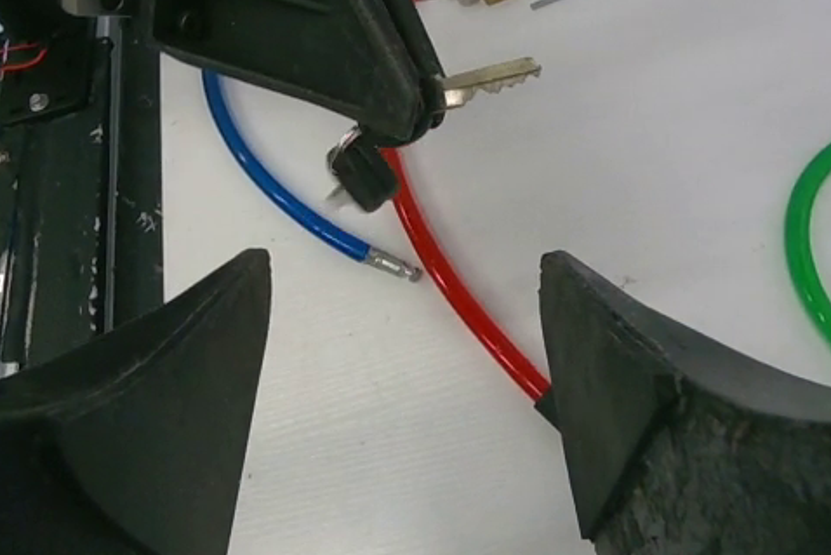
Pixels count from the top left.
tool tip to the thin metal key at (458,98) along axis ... 1.4 in
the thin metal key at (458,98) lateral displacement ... 0.5 in right
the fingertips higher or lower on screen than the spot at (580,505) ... higher
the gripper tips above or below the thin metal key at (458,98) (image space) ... below
